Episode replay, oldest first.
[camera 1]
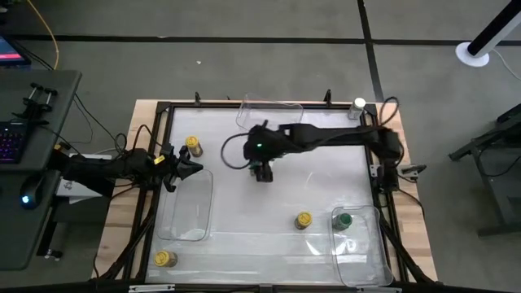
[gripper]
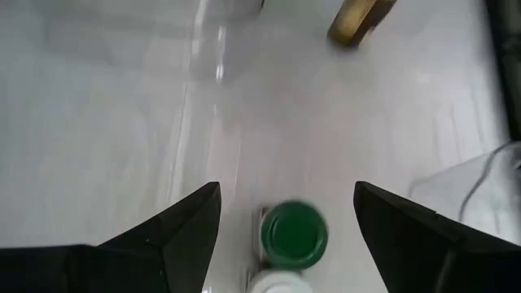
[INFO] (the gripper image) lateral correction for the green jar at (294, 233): Right by 0.8 cm
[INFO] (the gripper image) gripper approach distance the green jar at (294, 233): 4.2 cm
